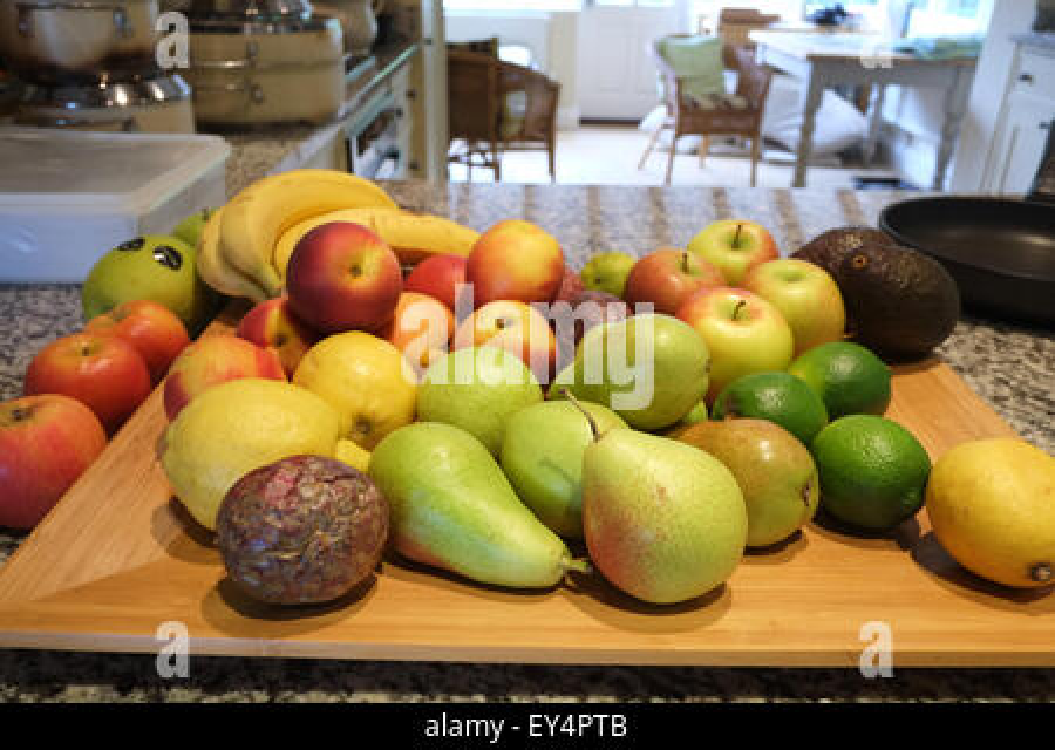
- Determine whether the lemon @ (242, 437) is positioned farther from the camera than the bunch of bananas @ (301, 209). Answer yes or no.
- No.
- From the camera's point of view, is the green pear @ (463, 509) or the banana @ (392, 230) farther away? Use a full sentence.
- Measured from the camera, the farther of the banana @ (392, 230) and the green pear @ (463, 509) is the banana.
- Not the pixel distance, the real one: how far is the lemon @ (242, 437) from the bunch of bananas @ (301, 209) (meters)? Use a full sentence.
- The direct distance between the lemon @ (242, 437) and the bunch of bananas @ (301, 209) works out to 0.273 m.
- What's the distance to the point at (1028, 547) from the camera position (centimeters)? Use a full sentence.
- The distance from the camera to the point at (1028, 547) is 52.8 cm.
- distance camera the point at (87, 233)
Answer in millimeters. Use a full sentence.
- Relative to the camera, the point at (87, 233) sits at a depth of 818 mm.
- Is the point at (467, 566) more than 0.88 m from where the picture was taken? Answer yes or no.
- No.
